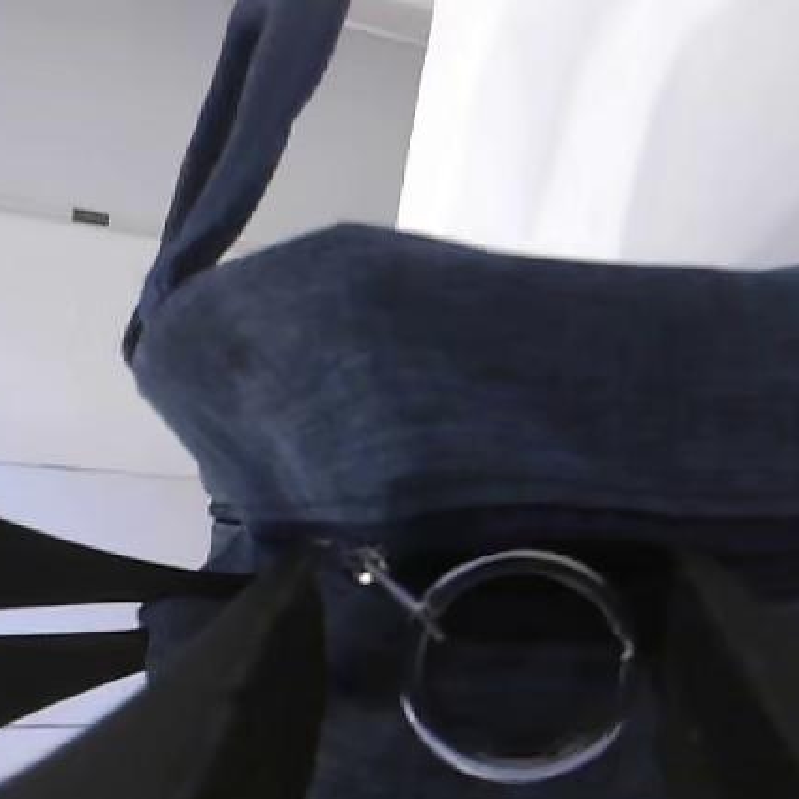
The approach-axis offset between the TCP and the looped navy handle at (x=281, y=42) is 81 millimetres.
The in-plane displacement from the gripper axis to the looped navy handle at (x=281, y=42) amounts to 34 millimetres to the left and 66 millimetres up.
